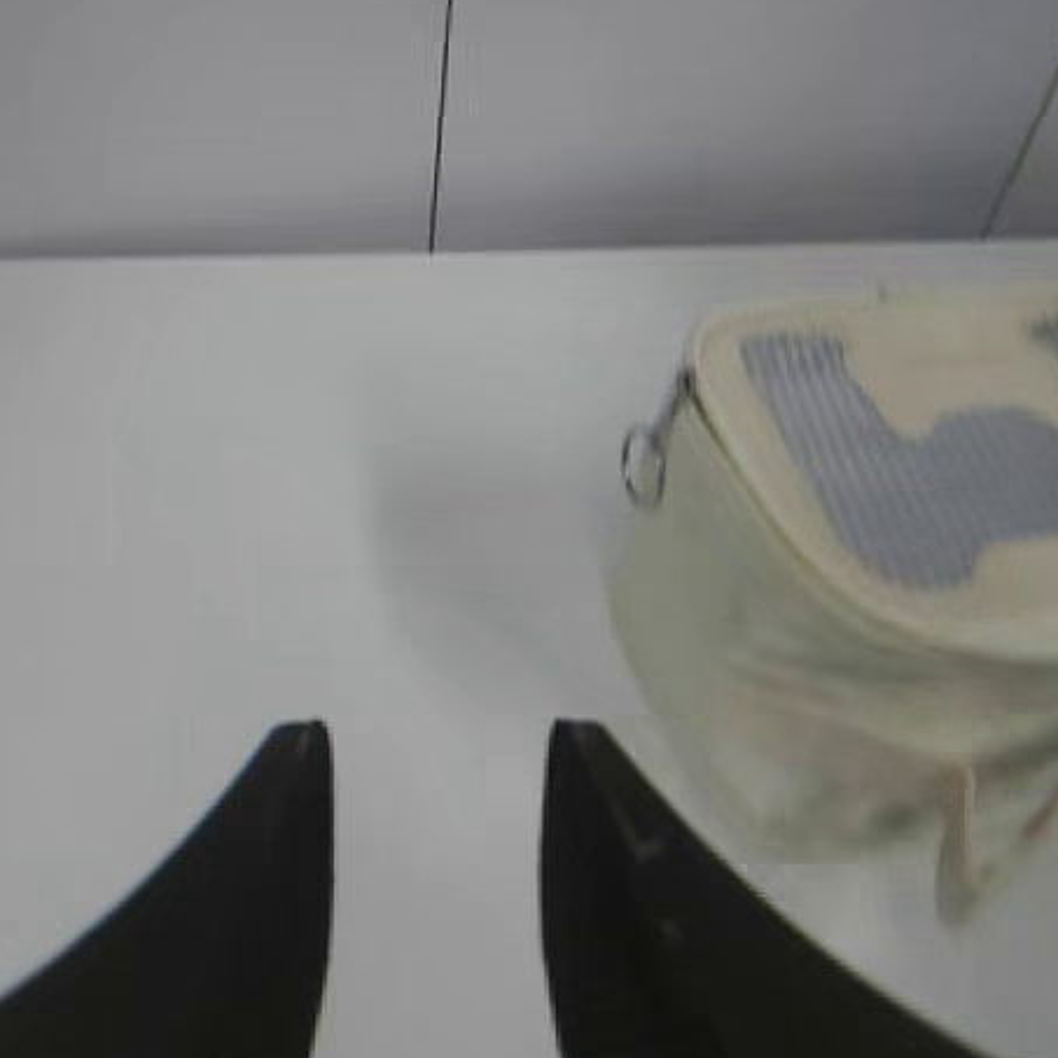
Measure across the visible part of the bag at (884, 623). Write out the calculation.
Real size ≈ 20.1 cm
Edge pixels: (884, 288), (884, 846)
Apparent size = 846 - 288 = 558 px
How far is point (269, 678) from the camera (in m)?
0.456
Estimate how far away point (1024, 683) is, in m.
0.337
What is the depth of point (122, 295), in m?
0.631
